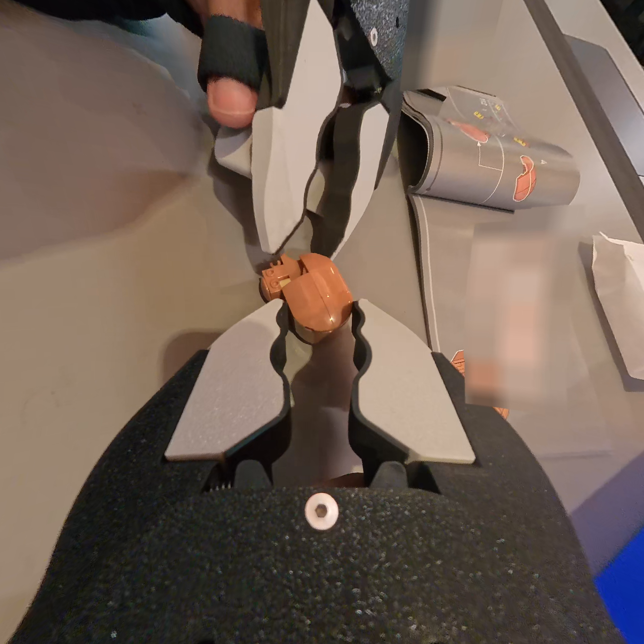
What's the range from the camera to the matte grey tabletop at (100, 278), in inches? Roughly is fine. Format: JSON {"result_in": 6}
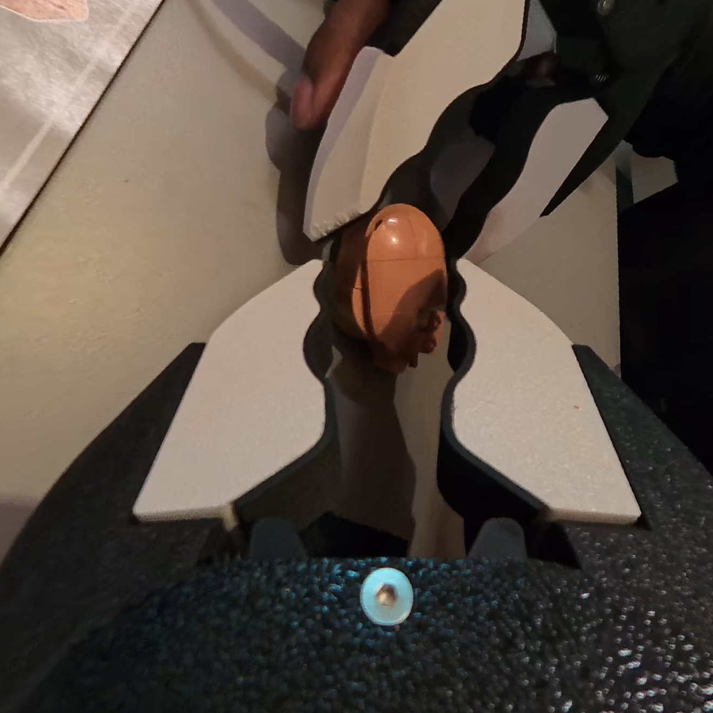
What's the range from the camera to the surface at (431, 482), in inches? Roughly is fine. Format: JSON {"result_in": 7}
